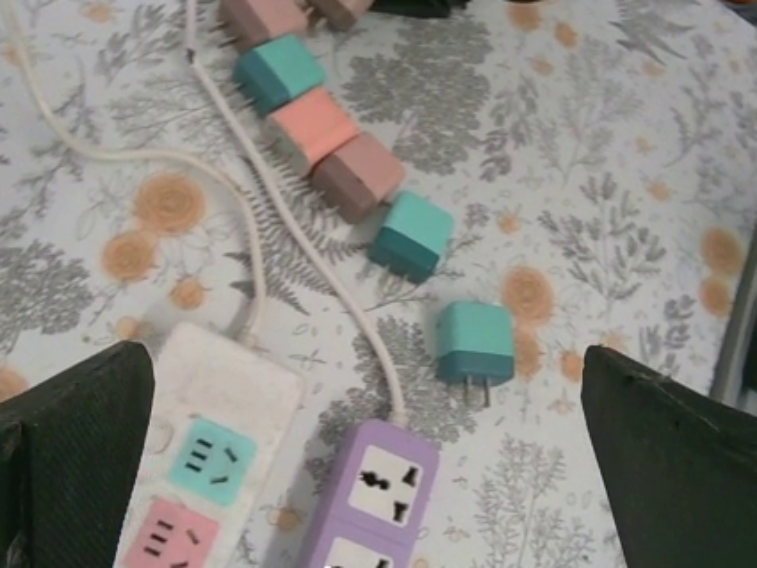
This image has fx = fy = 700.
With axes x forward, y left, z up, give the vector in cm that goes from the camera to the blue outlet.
(34.5, 7.2, -9.4)
